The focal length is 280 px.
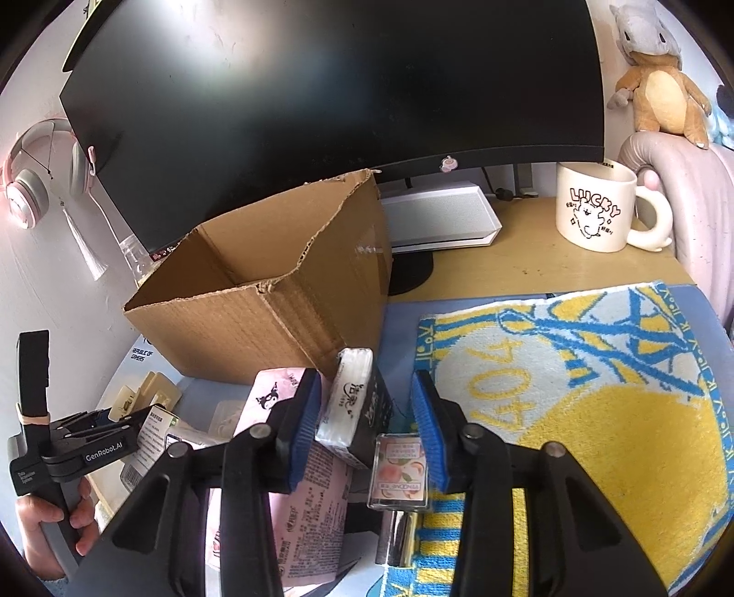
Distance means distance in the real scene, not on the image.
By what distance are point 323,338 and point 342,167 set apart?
17.3 cm

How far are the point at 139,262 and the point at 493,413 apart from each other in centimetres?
51.2

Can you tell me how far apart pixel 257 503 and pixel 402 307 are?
212mm

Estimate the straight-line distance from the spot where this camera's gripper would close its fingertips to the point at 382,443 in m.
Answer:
0.04

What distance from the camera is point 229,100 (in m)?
0.19

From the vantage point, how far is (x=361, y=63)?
165 millimetres

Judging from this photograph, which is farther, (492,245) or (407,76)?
(492,245)

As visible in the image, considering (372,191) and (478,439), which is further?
(372,191)

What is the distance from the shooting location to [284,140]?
0.22 meters

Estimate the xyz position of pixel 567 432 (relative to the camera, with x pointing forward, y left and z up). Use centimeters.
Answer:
(12.1, -11.8, -7.4)

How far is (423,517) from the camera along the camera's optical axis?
0.386 feet

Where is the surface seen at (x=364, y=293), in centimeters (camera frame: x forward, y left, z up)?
(18.9, 0.1, 0.8)

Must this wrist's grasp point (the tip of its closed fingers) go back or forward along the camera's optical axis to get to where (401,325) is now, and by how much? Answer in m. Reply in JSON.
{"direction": "forward", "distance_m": 0.102}

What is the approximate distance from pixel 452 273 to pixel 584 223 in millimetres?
155

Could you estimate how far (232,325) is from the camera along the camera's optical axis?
0.485 feet

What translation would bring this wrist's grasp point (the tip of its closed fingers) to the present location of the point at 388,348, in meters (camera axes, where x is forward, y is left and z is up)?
(0.089, -0.017, 0.003)

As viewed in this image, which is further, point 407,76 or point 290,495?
point 407,76

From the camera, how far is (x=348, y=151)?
0.751 feet

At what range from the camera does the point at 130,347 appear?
1.296ft

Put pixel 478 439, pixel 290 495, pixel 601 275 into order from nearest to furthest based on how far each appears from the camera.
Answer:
pixel 478 439, pixel 290 495, pixel 601 275

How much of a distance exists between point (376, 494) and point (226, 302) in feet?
0.40

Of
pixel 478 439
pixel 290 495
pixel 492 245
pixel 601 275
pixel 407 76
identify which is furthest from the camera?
pixel 492 245

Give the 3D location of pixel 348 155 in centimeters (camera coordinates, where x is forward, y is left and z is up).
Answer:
(23.2, 1.5, 13.7)

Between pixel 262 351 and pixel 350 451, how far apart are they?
84 millimetres

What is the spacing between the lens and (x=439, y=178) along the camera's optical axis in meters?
0.27

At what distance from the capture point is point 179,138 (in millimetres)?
216

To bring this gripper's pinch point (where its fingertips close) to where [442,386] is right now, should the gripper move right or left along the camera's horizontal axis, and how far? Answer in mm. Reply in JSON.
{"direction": "right", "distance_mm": 50}
